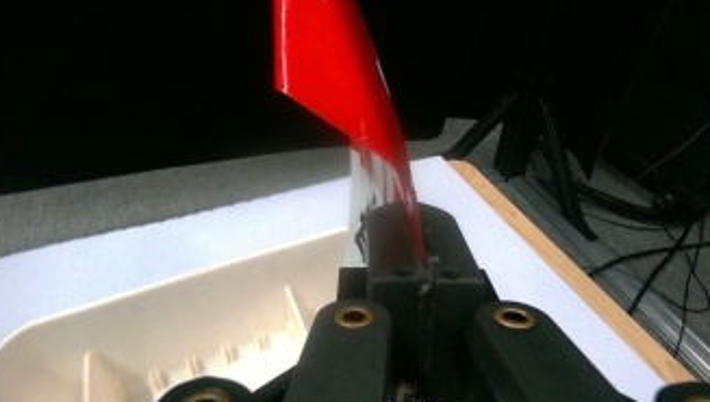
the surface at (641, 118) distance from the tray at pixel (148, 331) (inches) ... 54.0
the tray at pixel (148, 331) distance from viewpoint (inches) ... 11.8
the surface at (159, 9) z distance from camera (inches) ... 40.7
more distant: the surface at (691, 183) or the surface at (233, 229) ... surface at (691, 183)
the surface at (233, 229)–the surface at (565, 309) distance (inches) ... 12.1
